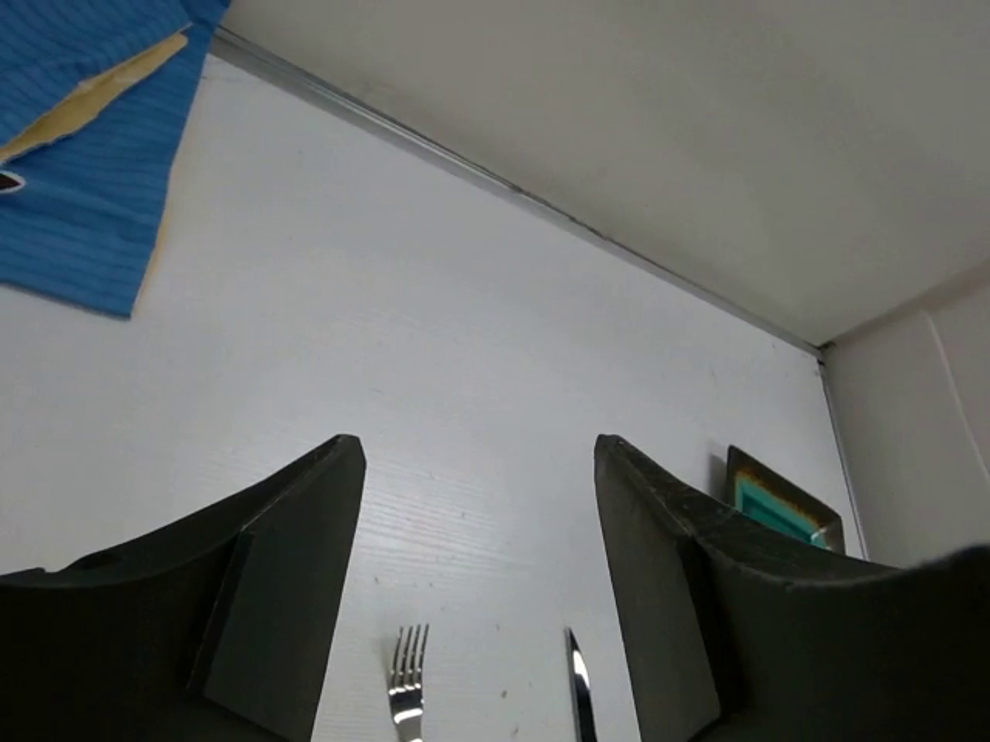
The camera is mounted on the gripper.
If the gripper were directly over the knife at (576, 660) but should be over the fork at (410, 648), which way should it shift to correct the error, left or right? Left
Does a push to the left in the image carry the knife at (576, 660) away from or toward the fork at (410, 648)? Toward
